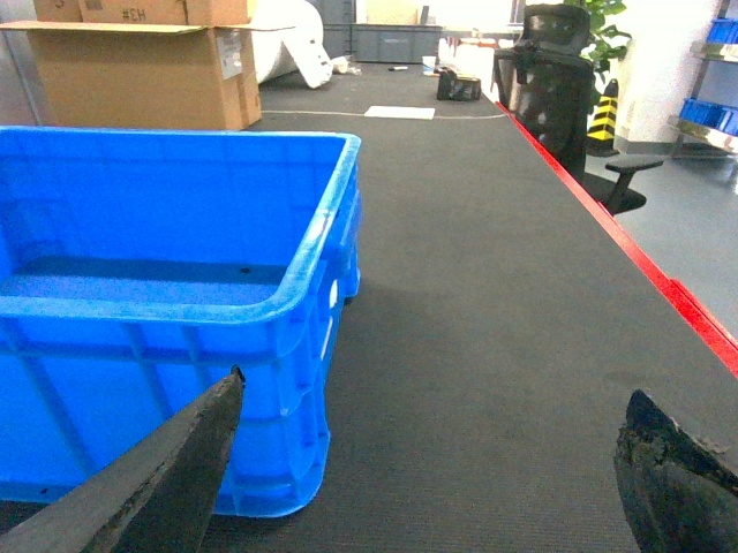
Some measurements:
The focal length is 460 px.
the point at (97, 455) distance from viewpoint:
27 cm
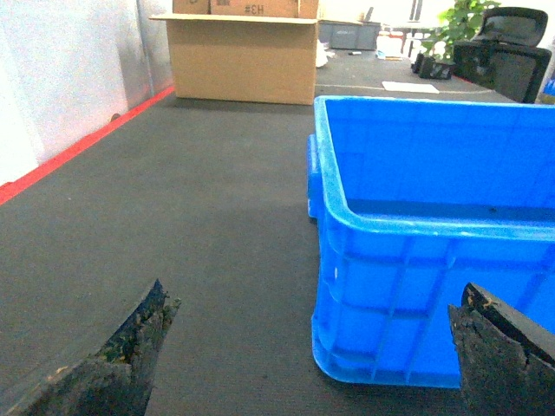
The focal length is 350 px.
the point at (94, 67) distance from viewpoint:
86 cm
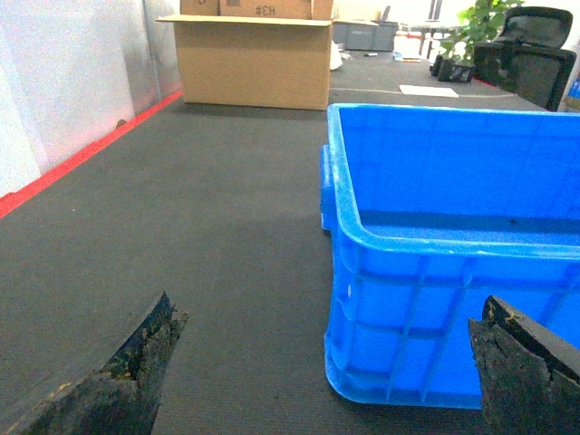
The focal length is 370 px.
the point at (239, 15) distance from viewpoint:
103 cm
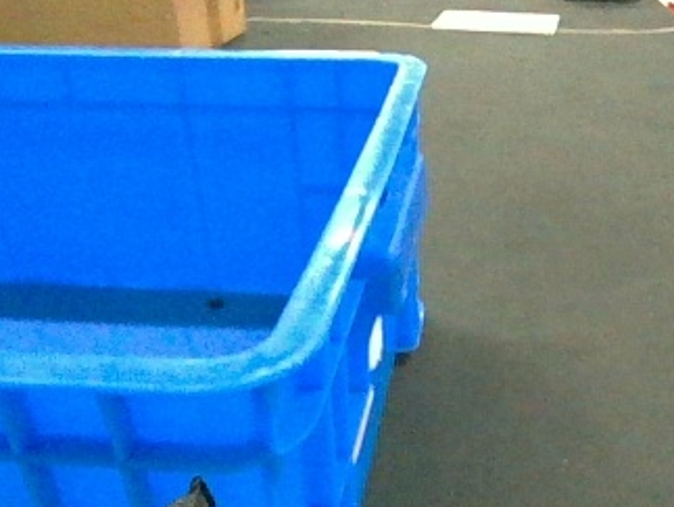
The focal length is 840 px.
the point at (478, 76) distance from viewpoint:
113 cm
